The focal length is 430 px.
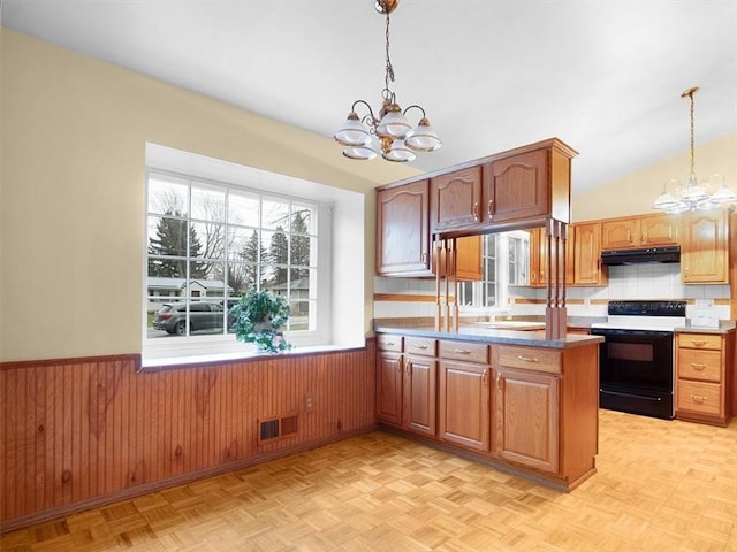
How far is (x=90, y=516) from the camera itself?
2184mm

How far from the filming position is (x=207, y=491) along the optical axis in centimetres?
249

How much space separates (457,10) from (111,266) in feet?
7.90

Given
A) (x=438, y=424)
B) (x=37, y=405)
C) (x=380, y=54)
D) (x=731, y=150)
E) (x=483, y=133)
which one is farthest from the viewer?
(x=731, y=150)

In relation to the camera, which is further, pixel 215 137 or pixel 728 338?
pixel 728 338

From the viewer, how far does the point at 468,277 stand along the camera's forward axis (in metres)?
3.93

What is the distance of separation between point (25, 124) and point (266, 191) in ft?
5.25

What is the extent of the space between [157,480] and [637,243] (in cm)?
504

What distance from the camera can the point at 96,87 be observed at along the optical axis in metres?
2.33

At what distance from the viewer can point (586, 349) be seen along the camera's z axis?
274cm

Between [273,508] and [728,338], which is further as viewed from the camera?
[728,338]

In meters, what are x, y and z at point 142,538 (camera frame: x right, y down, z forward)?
(-1.06, 1.24, 2.00)

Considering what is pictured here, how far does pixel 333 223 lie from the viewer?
393cm

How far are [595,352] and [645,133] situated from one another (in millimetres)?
2800

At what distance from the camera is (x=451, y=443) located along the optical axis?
3076 millimetres

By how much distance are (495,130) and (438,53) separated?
124 centimetres

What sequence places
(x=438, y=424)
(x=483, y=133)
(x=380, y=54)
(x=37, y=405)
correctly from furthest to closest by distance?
(x=483, y=133), (x=438, y=424), (x=380, y=54), (x=37, y=405)

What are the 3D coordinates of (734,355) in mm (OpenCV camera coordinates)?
(3701, 810, 4320)

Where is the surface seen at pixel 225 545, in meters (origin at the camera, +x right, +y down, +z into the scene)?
(-0.66, 1.24, 1.96)

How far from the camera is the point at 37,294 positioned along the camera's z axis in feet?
7.00

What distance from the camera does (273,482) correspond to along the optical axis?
8.64ft

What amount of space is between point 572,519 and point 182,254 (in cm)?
285

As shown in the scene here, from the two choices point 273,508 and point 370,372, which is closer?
point 273,508
